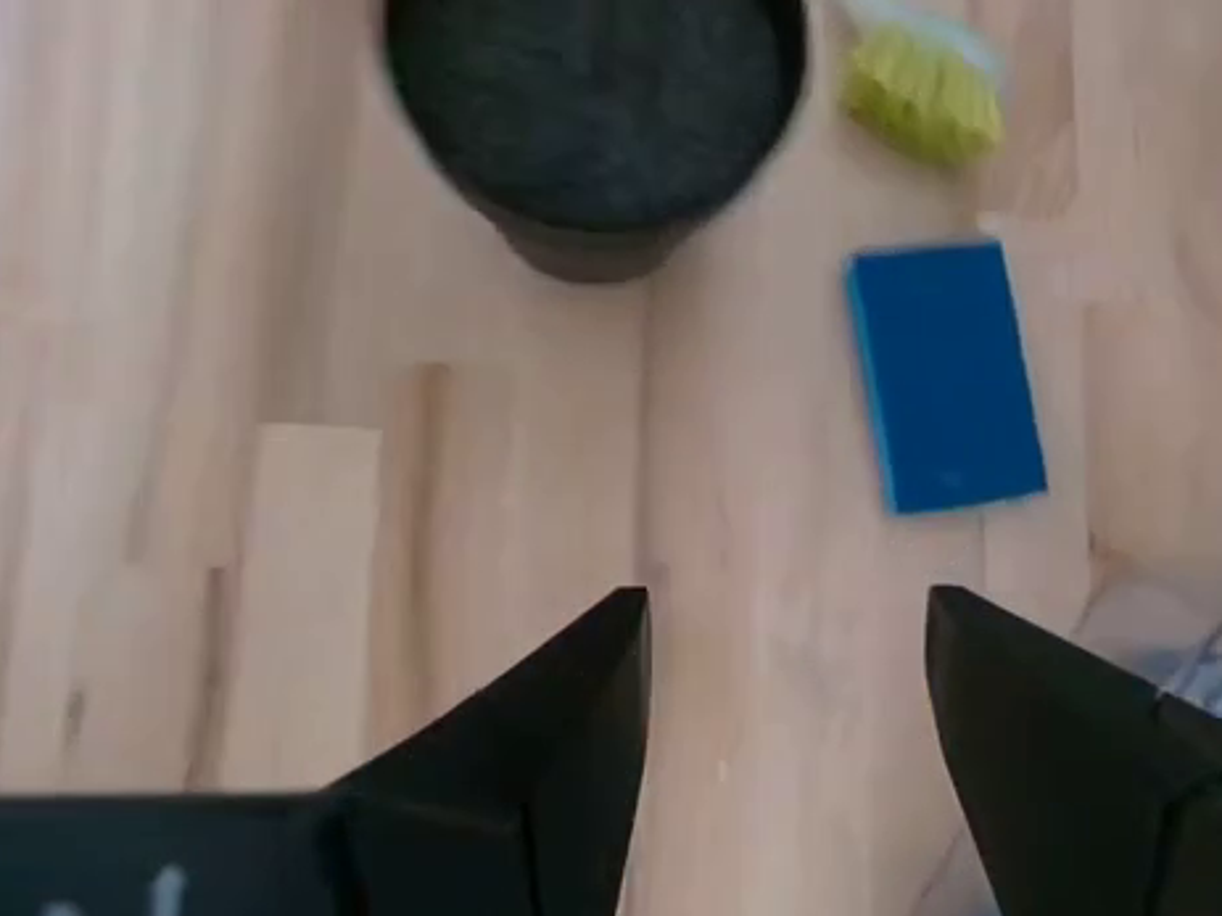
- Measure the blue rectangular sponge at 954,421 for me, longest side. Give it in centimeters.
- About 10.3 centimeters.
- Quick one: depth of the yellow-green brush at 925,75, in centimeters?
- About 33.0 centimeters.
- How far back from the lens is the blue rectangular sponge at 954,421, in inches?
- About 13.1 inches.
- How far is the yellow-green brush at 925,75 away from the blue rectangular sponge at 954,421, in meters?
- About 0.135 meters.
